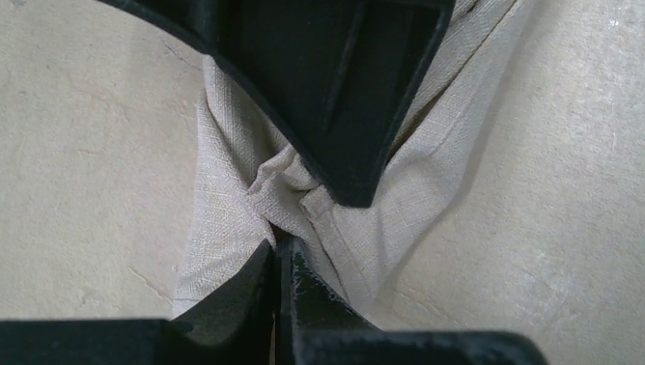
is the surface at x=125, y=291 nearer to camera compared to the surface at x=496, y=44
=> no
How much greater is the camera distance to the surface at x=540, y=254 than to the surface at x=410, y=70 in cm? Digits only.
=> 4.3
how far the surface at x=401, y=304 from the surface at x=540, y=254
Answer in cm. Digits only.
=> 5.8
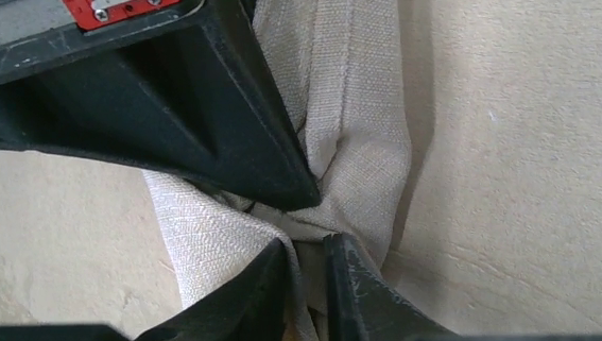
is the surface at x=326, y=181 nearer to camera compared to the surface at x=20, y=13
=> no
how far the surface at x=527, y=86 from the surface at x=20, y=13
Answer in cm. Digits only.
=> 12.3
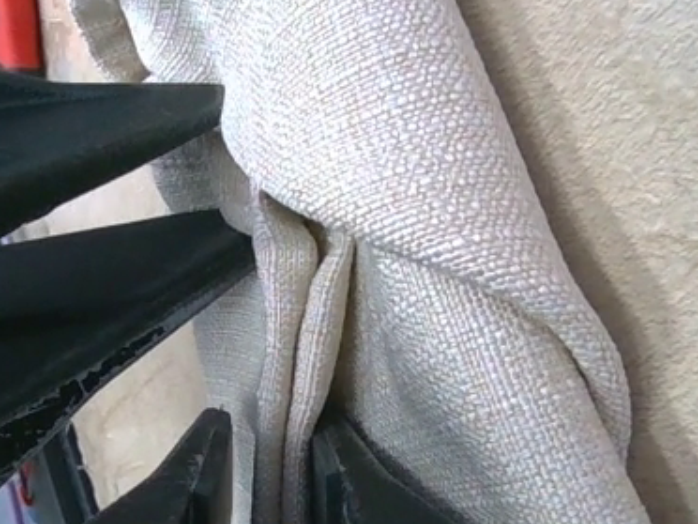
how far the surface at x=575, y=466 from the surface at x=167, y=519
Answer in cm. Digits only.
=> 4.6
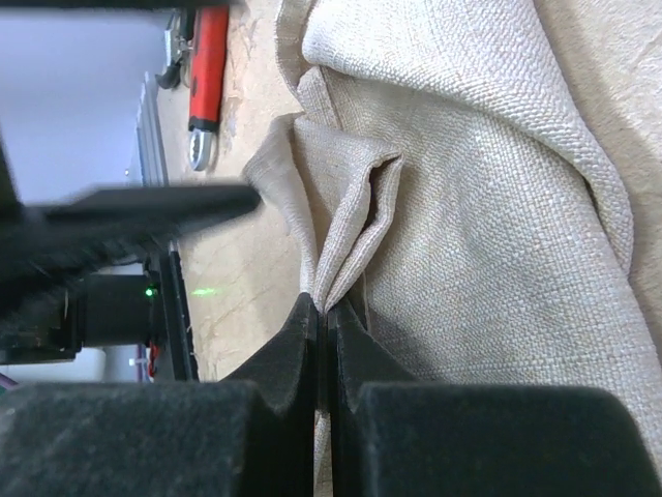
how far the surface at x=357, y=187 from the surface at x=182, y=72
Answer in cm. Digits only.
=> 32.2
